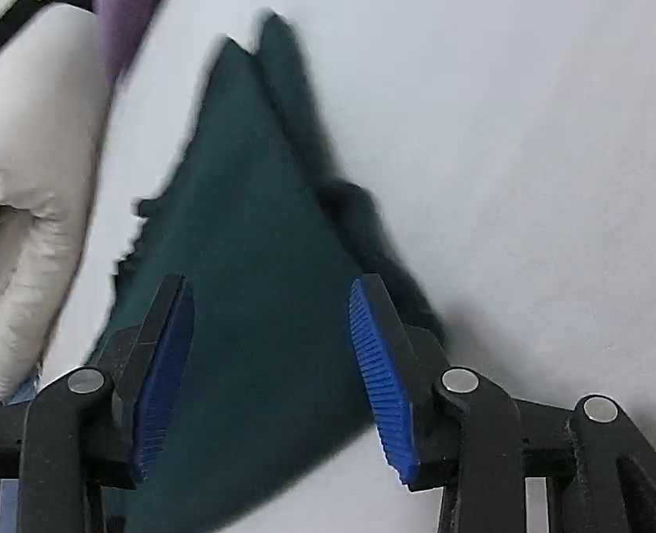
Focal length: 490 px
Of the surface at 395,411 and the surface at 138,25, which lies nearer to the camera?
Answer:
The surface at 395,411.
For this image, determine the depth of the surface at 143,41. I need it in inches.
Answer:
Approximately 29.6 in.
Estimate the camera's range to the surface at 569,479. I need it in inches.
Answer:
Approximately 2.8 in.
How far is the surface at 54,159 from where the picture was taken in inches?
Answer:
Approximately 27.5 in.
the depth at the surface at 94,75 in inches?
Answer:
Approximately 36.1 in.
Could you work out the distance between the surface at 143,41 and the surface at 94,75 in inches?
Answer:
Approximately 9.7 in.
Can you tell how far the surface at 12,349 is from the camera in inches?
Answer:
Approximately 36.4 in.
